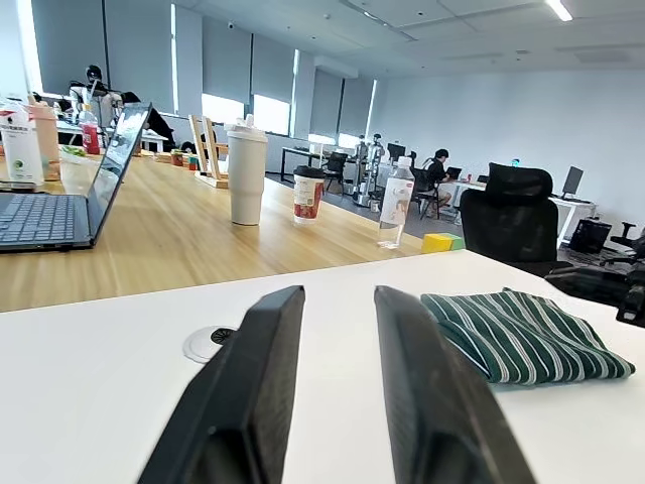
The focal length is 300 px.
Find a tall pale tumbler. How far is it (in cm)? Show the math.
Location: (245, 171)
Edge pixels: (227, 171), (264, 169)
Span in the image = sqrt((264 - 227)^2 + (171 - 169)^2) = 37 px
Real span: about 7.7 cm
Distance = focal length * real span / span in the image = 300 * 7.7 / 37 = 62.4 cm
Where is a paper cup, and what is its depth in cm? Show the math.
Location: (307, 194)
Edge pixels: (308, 166), (308, 221)
Span in the image = 221 - 166 = 55 px
Real span: about 13.2 cm
Distance = focal length * real span / span in the image = 300 * 13.2 / 55 = 72.0 cm
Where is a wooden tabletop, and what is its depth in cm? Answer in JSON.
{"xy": [180, 236], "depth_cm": 53.4}
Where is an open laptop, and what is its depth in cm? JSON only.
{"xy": [60, 202], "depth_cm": 57.5}
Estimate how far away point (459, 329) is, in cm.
32.1
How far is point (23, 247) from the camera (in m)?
0.387
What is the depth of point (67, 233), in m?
0.435
